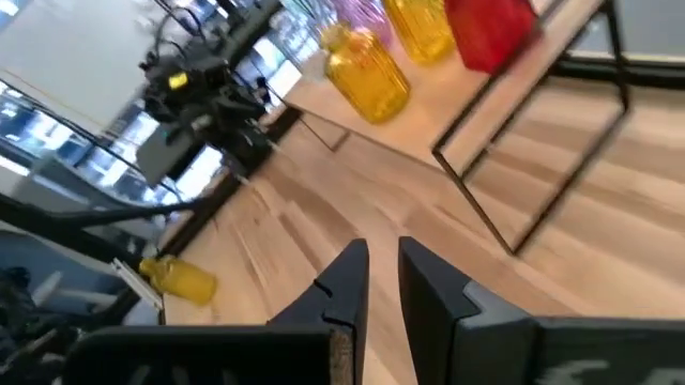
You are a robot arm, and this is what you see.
Question: Which direction word would guide someone correctly about where the red vase at (490, 22) is relative to the ribbed purple vase at (367, 19), left or right?
Answer: right

Question: For someone behind the camera facing the same way, is the red vase at (490, 22) on their right-hand side?
Answer: yes

